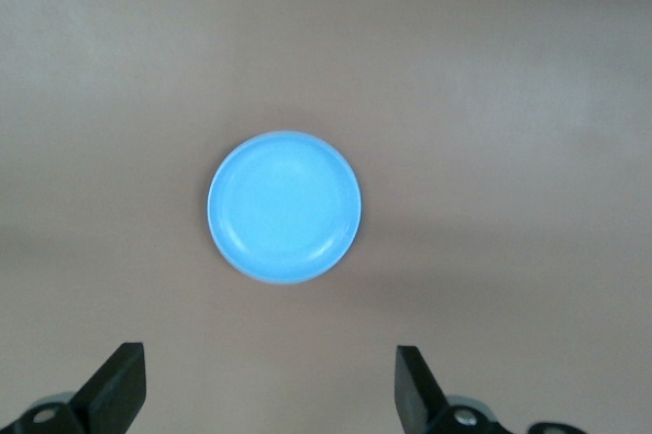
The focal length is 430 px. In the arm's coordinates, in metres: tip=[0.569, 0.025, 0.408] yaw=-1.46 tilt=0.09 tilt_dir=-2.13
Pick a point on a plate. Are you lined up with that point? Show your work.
Plate: pixel (284, 198)
Going straight down, the gripper lands at: (269, 193)
Error right in the picture ≈ 0.018 m
Error up in the picture ≈ -0.007 m
Picture right, in the arm's axes = (cos(yaw), sin(yaw)) = (cos(-1.46), sin(-1.46)) = (0.111, -0.994)
Picture up, in the arm's axes = (-sin(yaw), cos(yaw)) = (0.994, 0.111)
Move = error right * picture right + error up * picture up = 0.018 * (0.111, -0.994) + (-0.007) * (0.994, 0.111) = (-0.005, -0.019) m
Goal = tip + move = (0.569, 0.025) + (-0.005, -0.019) = (0.564, 0.006) m
Length of the move = sqrt((-0.005)^2 + (-0.019)^2) = 0.01965 m
Lined up (within 0.02 m)? 0.01965 < 0.02, so yes
